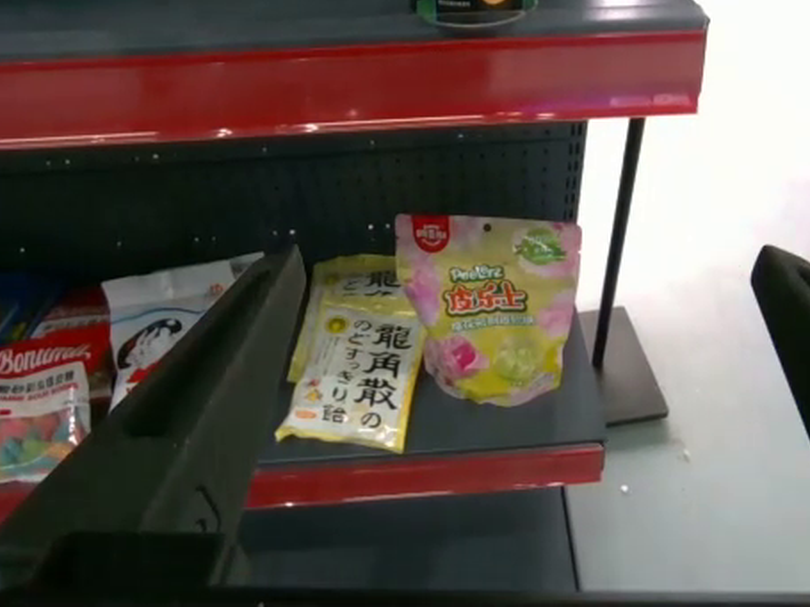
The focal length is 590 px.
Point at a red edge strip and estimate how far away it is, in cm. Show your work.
Pixel: (378, 88)
Edge pixels: (307, 49), (311, 133)
Span in the image = sqrt((311 - 307)^2 + (133 - 49)^2) = 84 px
Actual span: about 3.8 cm
Distance = focal length * actual span / span in the image = 590 * 3.8 / 84 = 26.7 cm
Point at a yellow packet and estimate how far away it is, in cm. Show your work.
Pixel: (488, 267)
Edge pixels: (415, 308), (572, 314)
Span in the image = sqrt((572 - 415)^2 + (314 - 308)^2) = 157 px
Actual span: about 15.2 cm
Distance = focal length * actual span / span in the image = 590 * 15.2 / 157 = 57.1 cm
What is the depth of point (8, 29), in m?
0.29
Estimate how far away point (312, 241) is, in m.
0.77
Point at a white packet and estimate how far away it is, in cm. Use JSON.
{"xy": [159, 301], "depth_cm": 67.7}
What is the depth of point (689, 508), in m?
1.08
